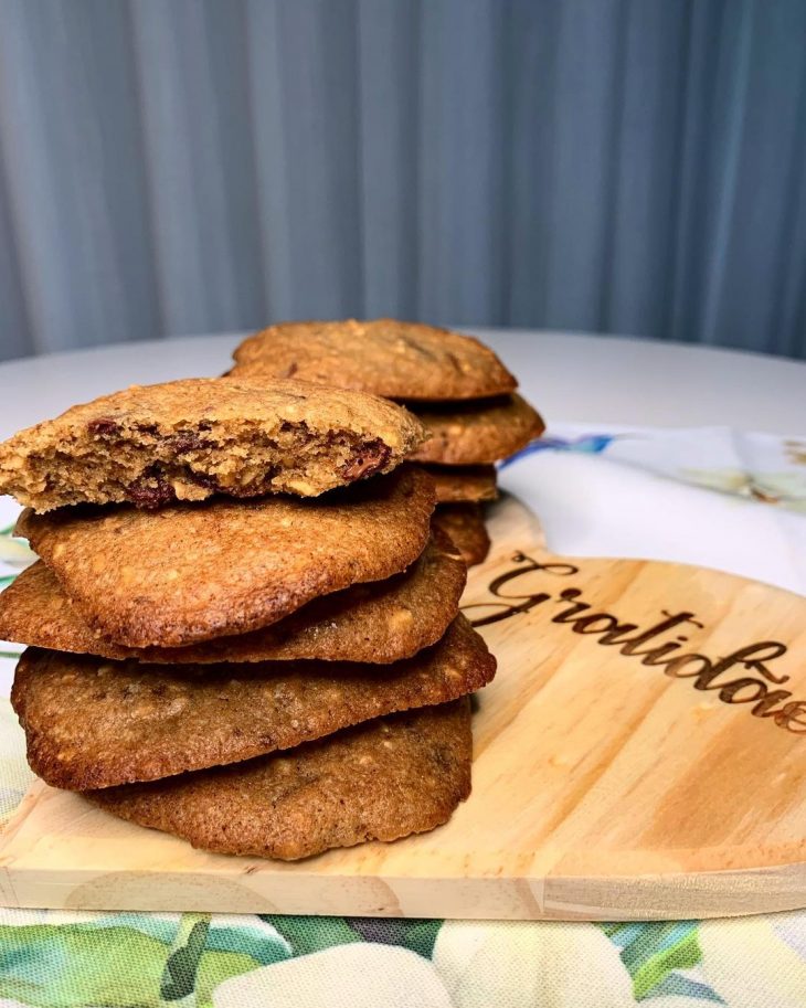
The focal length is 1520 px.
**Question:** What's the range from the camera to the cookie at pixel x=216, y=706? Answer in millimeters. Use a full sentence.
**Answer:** Measured from the camera, the cookie at pixel x=216, y=706 is 264 millimetres away.

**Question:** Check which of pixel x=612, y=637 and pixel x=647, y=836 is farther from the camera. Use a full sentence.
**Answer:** Measured from the camera, the farther of pixel x=612, y=637 and pixel x=647, y=836 is pixel x=612, y=637.

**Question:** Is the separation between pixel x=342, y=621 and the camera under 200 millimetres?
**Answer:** no

